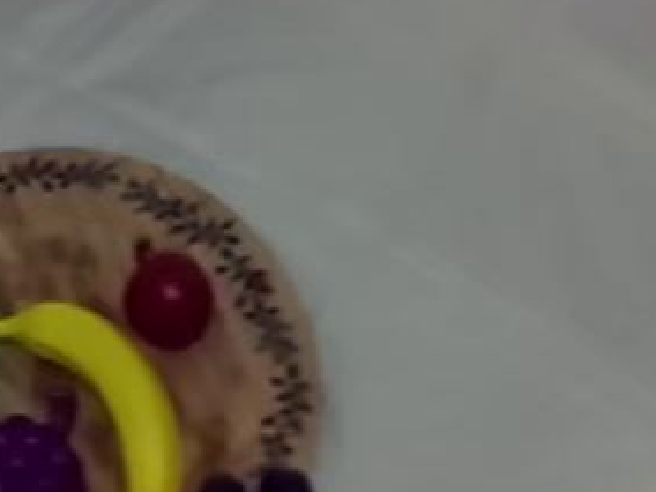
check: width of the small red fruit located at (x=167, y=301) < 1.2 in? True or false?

False.

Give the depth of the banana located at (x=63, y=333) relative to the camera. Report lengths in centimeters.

I'd say 44.5 cm.

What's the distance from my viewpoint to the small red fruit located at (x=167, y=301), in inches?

It's about 17.8 in away.

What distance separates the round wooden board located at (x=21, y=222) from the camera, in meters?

I'd say 0.504 m.

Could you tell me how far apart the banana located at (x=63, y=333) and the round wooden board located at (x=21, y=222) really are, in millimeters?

Approximately 94 mm.

